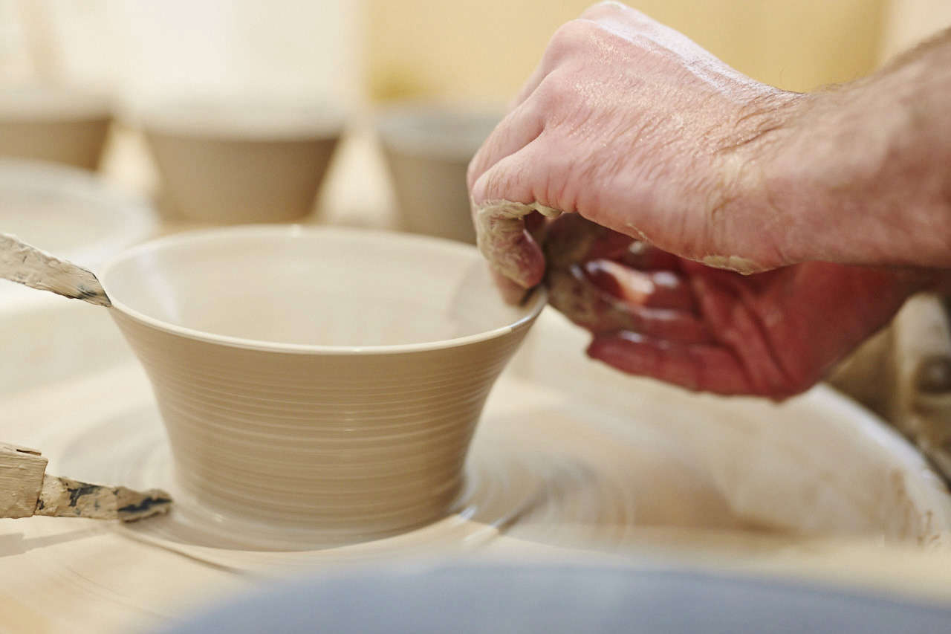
Give the depth of the pottery wheel at (489, 505) relative to the camera. [cm] Just the number. -> 49.6
How far does the bowl rim at (322, 349) lie from the point of view of this shot? [cm] Just the number. -> 42.0
Is the point at (424, 355) more in the foreground than the point at (549, 365)? -> yes
Could you tell me how far apart the pottery wheel at (489, 505) and the bowl rim at (322, 349) really are? [cm] Just the number. -> 11.1
From this vantage point, how far off is the point at (534, 511)? [cm] Just the number. -> 49.9
I'd like the distance from the camera to the point at (831, 479). [cm] Just the number. -> 59.7
